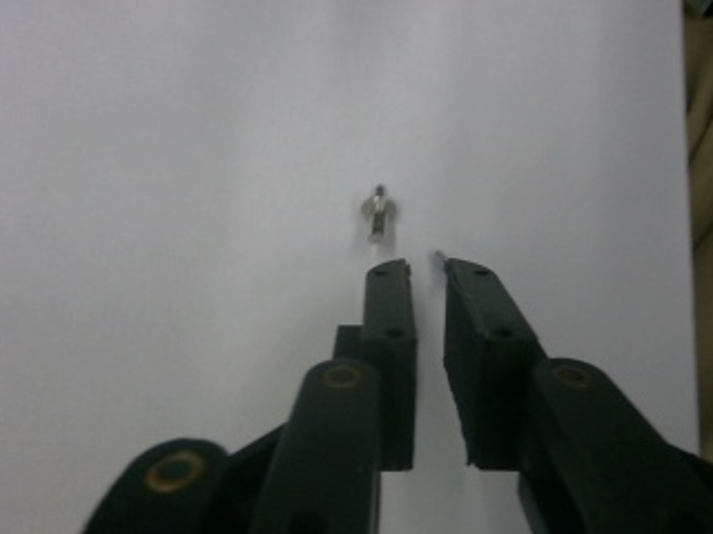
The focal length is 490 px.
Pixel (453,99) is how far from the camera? around 0.134 m
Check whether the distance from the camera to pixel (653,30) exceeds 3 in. yes
